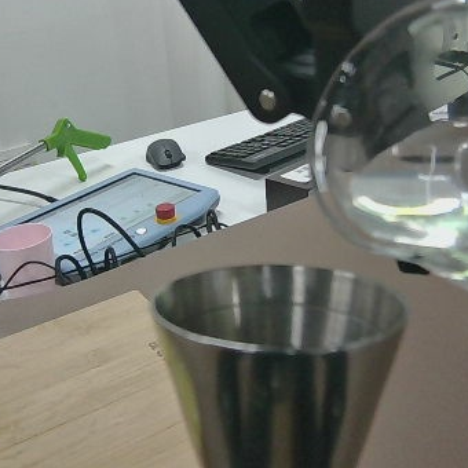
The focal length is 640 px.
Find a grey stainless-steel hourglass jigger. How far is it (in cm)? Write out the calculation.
Position in the image: (280, 376)
Opposite edges: (175, 388), (383, 388)
Apparent span = 383 - 175 = 208 px
True span ~ 3.9 cm
Depth = focal length * true span / apparent span = 640 * 3.9 / 208 = 12.0 cm
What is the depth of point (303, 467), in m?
0.116
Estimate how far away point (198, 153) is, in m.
1.295
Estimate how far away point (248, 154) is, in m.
1.195
